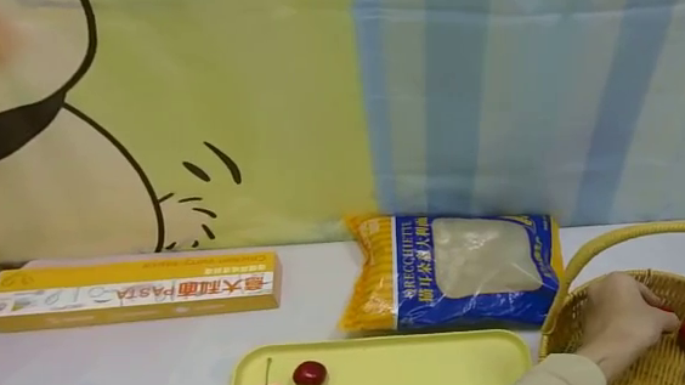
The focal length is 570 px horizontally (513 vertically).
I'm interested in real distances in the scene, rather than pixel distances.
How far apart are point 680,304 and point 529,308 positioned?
0.536 feet

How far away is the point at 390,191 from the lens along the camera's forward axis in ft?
2.238

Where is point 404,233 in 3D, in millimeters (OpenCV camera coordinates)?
(70, 52, 665)

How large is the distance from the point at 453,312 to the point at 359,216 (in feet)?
0.627

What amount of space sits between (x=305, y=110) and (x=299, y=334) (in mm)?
259

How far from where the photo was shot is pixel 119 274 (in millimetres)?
685

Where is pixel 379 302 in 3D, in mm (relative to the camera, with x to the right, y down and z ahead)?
(38, 129, 605)

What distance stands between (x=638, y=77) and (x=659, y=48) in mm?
37

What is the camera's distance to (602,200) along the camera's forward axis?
685 mm

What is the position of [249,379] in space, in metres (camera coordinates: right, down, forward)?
(-0.091, 0.208, 0.594)

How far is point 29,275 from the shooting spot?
0.702m

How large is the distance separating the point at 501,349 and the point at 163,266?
1.256 ft

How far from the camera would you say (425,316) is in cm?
60.1

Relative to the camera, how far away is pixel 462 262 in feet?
2.073

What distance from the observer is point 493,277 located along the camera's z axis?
0.613 meters

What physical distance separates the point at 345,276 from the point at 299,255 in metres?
0.070

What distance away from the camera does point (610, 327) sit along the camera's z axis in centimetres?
43.0

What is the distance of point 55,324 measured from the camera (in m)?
0.665
